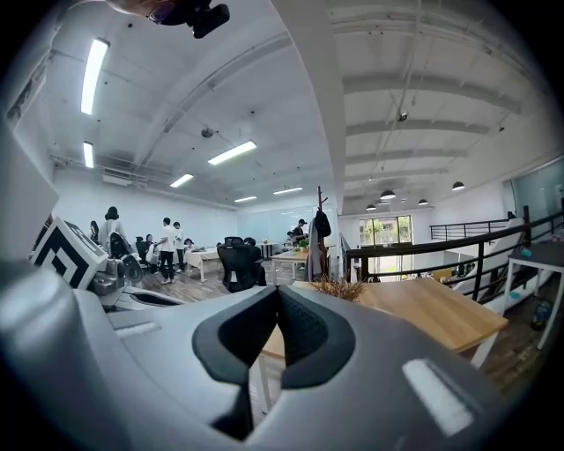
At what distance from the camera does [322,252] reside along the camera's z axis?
1.43 metres

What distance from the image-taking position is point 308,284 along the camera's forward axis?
1.06m

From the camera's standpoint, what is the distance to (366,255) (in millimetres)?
1059

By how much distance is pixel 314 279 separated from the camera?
4.530 ft

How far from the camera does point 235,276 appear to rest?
1755 millimetres
